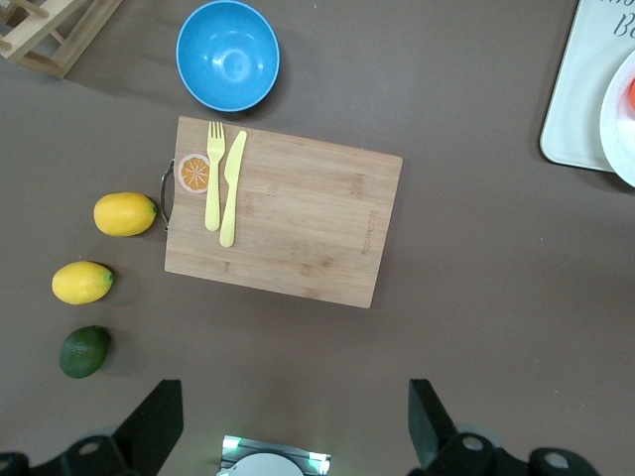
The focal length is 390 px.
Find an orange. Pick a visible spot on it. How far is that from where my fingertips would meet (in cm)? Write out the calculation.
Where the fingertips would meet: at (296, 387), depth ≈ 16.4 cm
Orange: at (192, 173), depth ≈ 56.4 cm
Forward = object depth − fingertip depth = 56.4 − 16.4 = 40.0 cm
Right of the fingertips ≈ -17.7 cm
Down from the fingertips ≈ -16.4 cm
Straight-line distance = √(forward² + right² + down²) = √(40.0² + (-17.7)² + (-16.4)²) = 46.7 cm
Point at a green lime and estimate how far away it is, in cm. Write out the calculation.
Location: (84, 347)
Opposite edges: (84, 327), (84, 377)
Span in pixels = 377 − 327 = 50 px
Actual span ≈ 7.7 cm
Distance = focal length × actual span / span in pixels = 390 × 7.7 / 50 = 60.1 cm
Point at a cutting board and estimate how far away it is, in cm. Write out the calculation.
Location: (314, 208)
Opposite edges: (175, 193), (386, 233)
Span in pixels = √((386 − 175)² + (233 − 193)²) = 215 px
Actual span ≈ 32.3 cm
Distance = focal length × actual span / span in pixels = 390 × 32.3 / 215 = 58.6 cm
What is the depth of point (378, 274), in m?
0.61
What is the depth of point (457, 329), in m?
0.62
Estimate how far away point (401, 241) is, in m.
0.59
